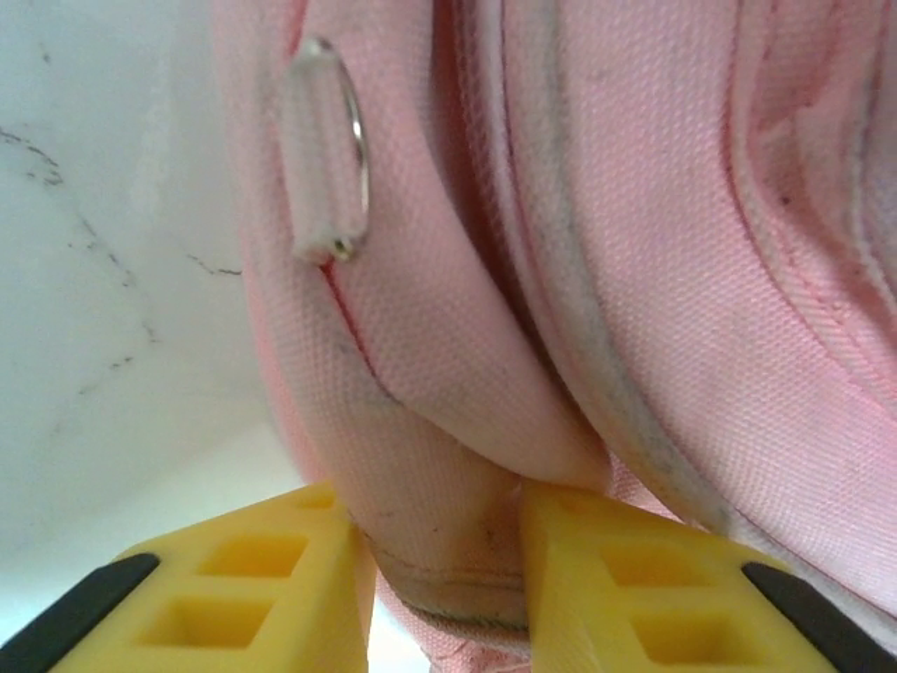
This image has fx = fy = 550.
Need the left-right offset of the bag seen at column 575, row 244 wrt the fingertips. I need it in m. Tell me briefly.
0.015 m right, roughly.

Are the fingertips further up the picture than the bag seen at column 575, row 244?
No.

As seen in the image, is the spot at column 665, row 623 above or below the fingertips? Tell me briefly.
In the image, the spot at column 665, row 623 is below the fingertips.

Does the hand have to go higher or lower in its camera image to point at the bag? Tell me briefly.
Up, in the camera frame.

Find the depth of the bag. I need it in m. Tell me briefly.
The depth is 0.068 m.

